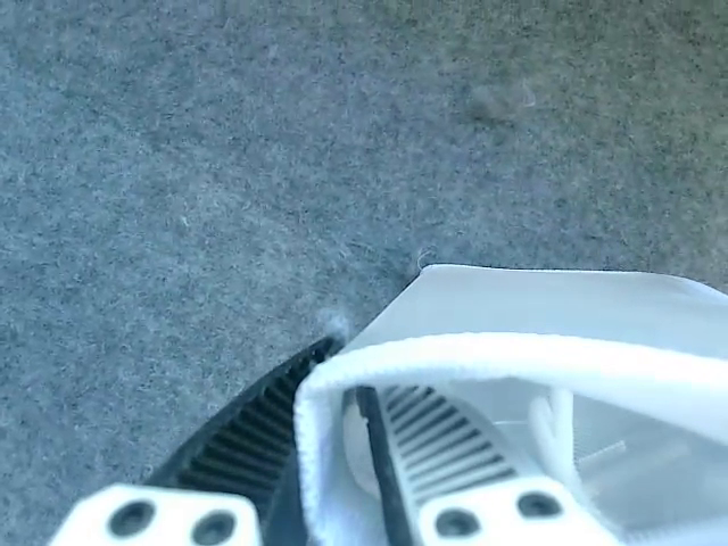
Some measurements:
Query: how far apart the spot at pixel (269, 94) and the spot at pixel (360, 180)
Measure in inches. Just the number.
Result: 2.7
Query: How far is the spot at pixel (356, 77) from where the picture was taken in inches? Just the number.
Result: 11.5
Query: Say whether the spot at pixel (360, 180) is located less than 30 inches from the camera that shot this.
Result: Yes
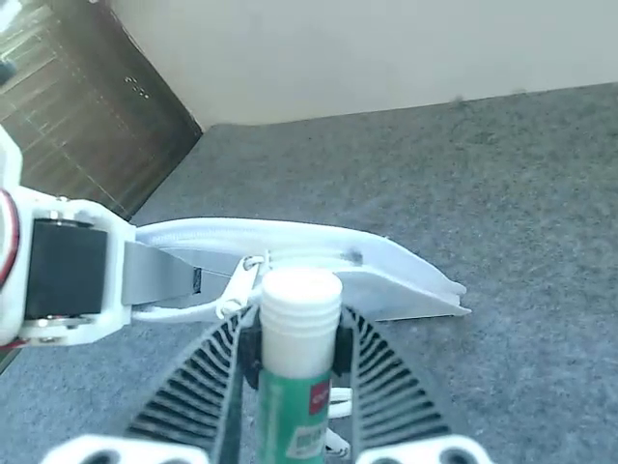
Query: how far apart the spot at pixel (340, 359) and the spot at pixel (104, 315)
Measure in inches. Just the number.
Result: 3.3
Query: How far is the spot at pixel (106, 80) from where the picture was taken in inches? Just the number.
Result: 26.7
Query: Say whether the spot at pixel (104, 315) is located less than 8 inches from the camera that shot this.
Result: Yes
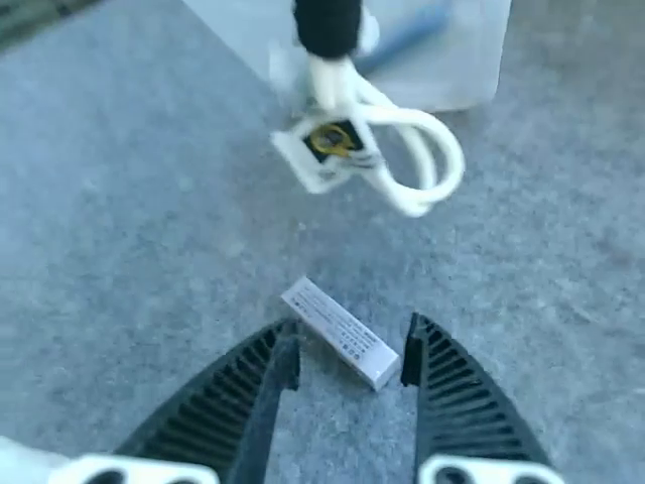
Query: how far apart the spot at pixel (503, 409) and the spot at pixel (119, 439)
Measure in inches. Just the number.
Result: 7.1
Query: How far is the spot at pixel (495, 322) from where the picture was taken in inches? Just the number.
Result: 7.9
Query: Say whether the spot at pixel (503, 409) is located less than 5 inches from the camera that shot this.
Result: Yes
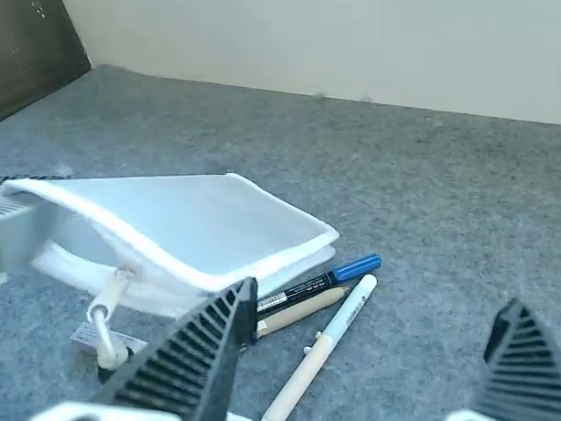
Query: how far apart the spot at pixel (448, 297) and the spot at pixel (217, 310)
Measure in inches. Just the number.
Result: 9.2
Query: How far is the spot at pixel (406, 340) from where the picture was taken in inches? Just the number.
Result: 10.8
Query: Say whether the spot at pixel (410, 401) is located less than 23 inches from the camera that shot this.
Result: Yes
